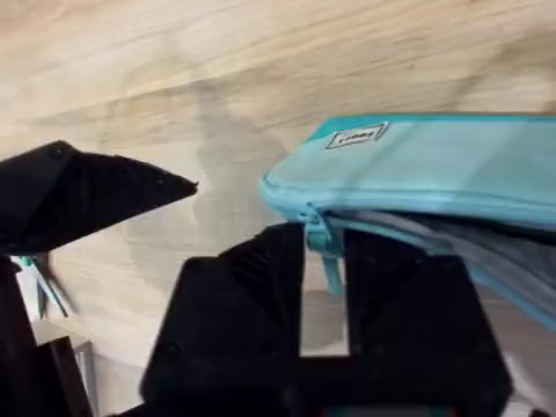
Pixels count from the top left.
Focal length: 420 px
The depth of the small white label located at (350, 138) is 24.0 cm.
Weighing the spot at (159, 90) against the spot at (359, 111) for camera distance, the nearer is the spot at (359, 111).
From the viewpoint of this photo, the spot at (27, 127) is 52.5 cm away.
In camera coordinates, the spot at (311, 56) has a depth of 28.7 cm.
The spot at (147, 283) is at a depth of 43.9 cm.
The range from the camera to the spot at (224, 229) is 36.4 cm.
The depth of the spot at (480, 35) is 22.2 cm.
